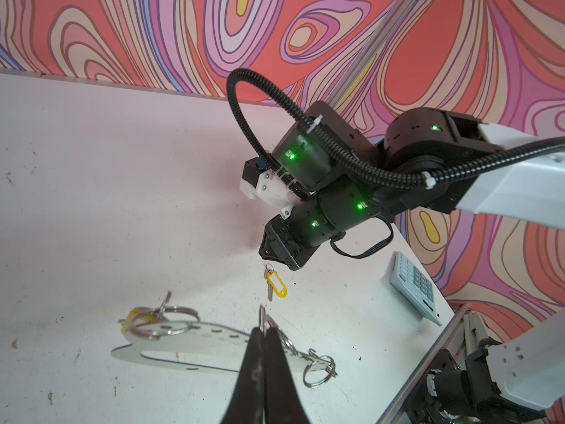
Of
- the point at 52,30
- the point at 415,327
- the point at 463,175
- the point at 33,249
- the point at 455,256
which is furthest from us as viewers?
the point at 455,256

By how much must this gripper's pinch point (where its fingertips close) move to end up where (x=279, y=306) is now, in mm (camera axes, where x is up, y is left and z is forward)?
(-100, -1, 311)

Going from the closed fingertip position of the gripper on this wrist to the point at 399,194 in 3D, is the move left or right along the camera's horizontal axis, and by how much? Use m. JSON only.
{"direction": "right", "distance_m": 0.109}

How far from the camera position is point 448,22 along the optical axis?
644 mm

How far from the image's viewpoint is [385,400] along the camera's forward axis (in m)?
0.423

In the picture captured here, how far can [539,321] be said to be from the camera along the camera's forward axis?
617 mm

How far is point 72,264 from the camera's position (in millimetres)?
282

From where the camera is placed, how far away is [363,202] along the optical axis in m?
0.244

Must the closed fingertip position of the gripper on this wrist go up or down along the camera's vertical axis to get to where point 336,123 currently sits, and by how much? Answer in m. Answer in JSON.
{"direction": "up", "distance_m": 0.128}

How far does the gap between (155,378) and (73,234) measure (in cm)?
20.6

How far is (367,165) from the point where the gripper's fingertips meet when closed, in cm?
15.9

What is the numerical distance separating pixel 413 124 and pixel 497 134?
63 millimetres

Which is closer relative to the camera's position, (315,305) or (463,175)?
(463,175)

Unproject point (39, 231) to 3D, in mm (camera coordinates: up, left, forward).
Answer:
(-24, 314, 280)

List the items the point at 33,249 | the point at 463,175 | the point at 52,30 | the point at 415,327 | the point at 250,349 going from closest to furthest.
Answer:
1. the point at 250,349
2. the point at 463,175
3. the point at 33,249
4. the point at 52,30
5. the point at 415,327

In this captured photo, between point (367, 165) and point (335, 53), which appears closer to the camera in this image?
point (367, 165)

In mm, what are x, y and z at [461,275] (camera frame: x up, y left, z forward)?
(-166, -496, 712)

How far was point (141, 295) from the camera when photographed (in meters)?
0.307

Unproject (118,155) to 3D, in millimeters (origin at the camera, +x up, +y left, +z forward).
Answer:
(93, 287, 388)

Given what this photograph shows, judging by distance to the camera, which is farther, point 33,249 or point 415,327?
point 415,327

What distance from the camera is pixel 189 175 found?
1.459 feet

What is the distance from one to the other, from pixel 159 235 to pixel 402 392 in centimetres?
49.3

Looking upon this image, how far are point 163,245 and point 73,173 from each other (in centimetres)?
17.0

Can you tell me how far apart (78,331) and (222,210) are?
26.0cm

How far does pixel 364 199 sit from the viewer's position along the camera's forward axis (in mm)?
243

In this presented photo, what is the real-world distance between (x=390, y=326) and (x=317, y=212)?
1.227ft

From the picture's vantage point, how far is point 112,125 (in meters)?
0.410
